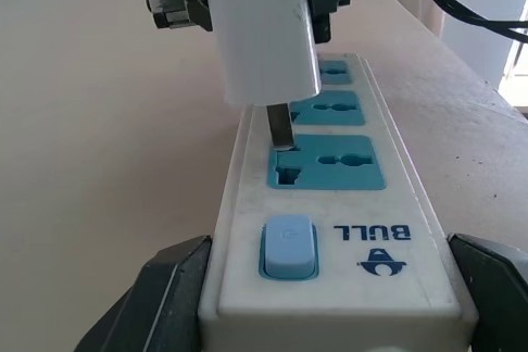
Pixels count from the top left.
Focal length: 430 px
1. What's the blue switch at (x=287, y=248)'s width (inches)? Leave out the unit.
0.5
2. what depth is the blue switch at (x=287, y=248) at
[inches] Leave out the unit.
3.7
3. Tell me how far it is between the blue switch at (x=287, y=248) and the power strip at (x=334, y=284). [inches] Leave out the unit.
0.5
